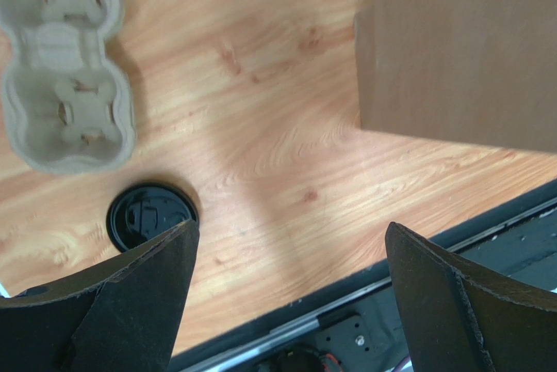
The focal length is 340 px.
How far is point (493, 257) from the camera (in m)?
0.45
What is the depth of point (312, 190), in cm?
38.9
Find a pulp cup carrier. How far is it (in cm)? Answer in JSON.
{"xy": [64, 85], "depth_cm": 31.0}
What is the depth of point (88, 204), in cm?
35.4
